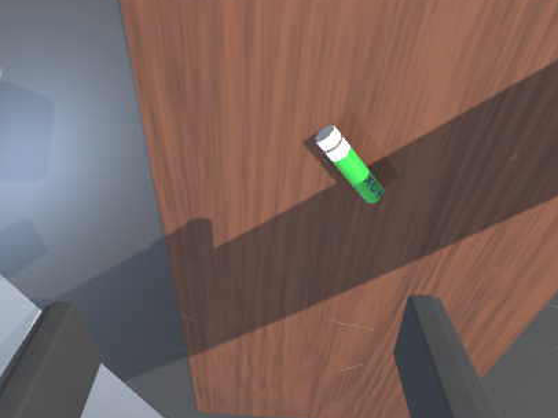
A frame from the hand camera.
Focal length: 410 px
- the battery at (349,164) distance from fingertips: 10 cm.
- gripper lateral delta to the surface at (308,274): 3 cm to the right.
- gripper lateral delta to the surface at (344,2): 3 cm to the right.
